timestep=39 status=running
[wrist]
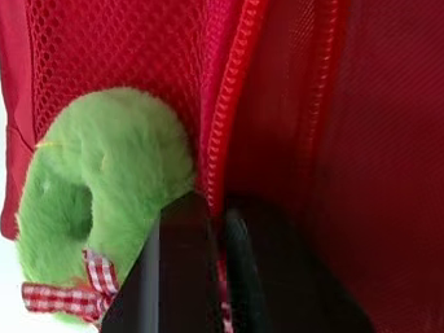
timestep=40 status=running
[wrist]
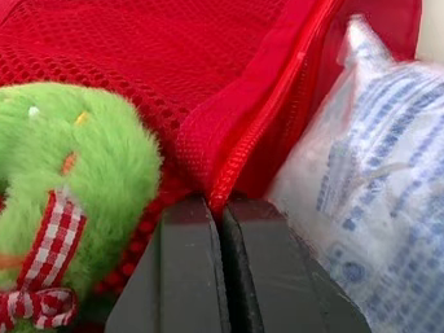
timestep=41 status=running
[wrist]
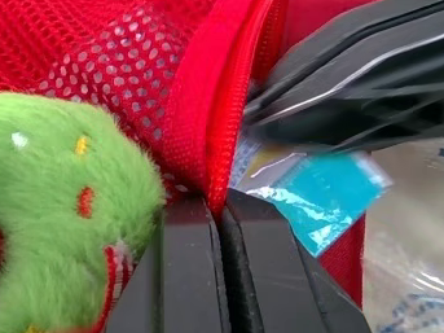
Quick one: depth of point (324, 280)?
6.9 centimetres.

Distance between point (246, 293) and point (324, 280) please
1.1 centimetres.

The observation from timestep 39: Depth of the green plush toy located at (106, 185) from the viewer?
9.9 centimetres.

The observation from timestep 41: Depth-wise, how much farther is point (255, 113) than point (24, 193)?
3.5 centimetres.

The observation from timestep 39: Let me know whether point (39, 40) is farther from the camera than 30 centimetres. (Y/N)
N.

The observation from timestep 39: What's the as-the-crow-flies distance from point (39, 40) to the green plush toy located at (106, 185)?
6.4 centimetres.

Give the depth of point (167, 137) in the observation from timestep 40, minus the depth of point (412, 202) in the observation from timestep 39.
2.3 centimetres.

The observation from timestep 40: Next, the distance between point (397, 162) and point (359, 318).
4.1 centimetres.

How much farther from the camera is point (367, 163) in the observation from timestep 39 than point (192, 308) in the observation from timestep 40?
2.2 centimetres.

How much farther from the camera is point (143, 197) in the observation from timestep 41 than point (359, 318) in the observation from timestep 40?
2.0 centimetres.

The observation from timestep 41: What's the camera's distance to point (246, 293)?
6.6 centimetres.

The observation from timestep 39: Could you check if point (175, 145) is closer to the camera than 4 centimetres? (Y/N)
N.

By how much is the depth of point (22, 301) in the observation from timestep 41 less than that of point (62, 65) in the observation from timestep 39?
6.5 centimetres.

